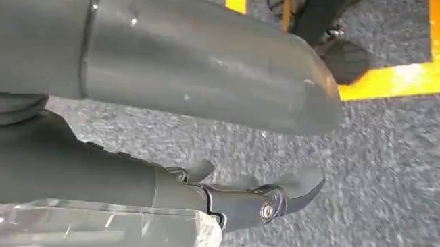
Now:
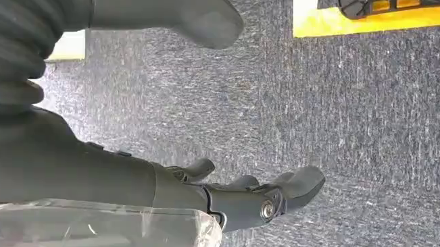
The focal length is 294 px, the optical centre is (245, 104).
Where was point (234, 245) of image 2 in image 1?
out of view
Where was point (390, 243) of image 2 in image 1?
out of view
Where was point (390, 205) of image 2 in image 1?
out of view
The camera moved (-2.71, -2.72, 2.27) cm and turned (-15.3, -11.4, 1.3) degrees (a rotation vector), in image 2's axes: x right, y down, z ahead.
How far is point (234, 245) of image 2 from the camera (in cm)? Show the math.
Same point in image 1: out of view, so can't triangulate
Depth: about 77.3 cm
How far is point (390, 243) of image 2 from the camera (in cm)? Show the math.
Same point in image 1: out of view, so can't triangulate
Depth: about 55.4 cm
